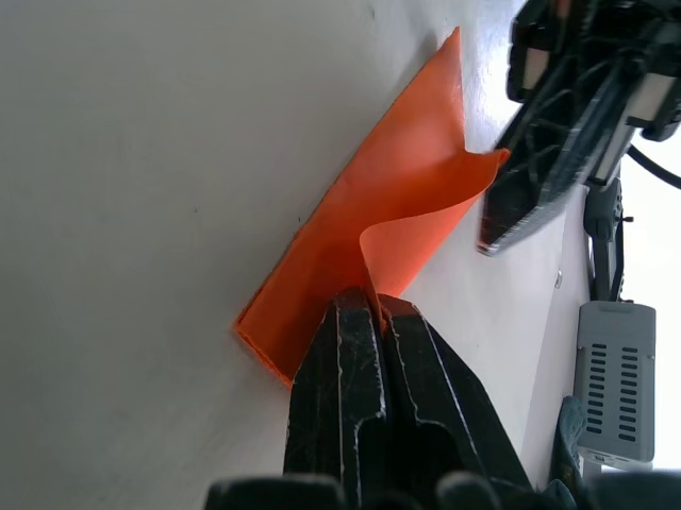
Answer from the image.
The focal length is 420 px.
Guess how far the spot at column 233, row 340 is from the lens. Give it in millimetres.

I'd estimate 91 millimetres.

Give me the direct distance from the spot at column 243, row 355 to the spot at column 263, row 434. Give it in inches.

About 0.8 inches, straight-line.

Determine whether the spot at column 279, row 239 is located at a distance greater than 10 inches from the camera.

No.

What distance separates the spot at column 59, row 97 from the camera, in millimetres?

It's about 67 millimetres away.

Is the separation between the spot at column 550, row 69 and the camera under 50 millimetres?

No.

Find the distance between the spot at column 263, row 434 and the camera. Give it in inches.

Around 3.8 inches.

